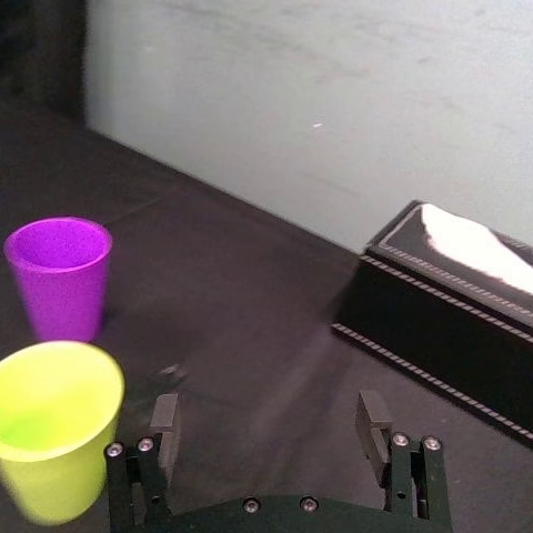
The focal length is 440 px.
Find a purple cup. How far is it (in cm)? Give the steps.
Location: (60, 279)
Endpoints: (16, 277), (107, 280)
Apparent size = sqrt((107 - 16)**2 + (280 - 277)**2) = 91 px
True size ~ 5.8 cm
Distance from the camera = focal length * true size / apparent size = 440 * 5.8 / 91 = 28.0 cm
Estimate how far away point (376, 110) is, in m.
0.67
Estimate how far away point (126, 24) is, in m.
0.89
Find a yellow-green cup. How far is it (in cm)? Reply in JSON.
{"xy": [49, 426], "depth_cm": 24.0}
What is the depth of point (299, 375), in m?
0.34
